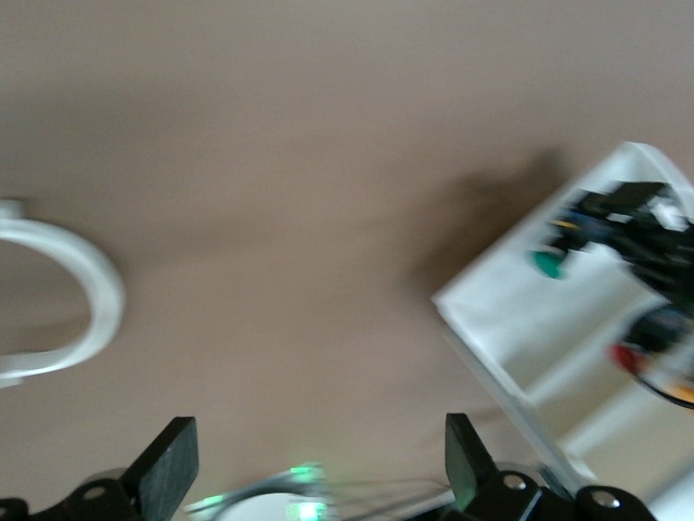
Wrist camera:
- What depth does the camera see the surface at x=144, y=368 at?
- 47.8 centimetres
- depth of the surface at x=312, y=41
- 36.4 centimetres
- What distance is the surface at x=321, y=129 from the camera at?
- 40.3 centimetres
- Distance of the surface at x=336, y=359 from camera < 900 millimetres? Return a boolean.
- True
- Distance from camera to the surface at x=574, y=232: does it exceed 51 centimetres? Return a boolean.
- False
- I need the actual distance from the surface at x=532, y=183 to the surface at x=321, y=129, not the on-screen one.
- 27.0 centimetres
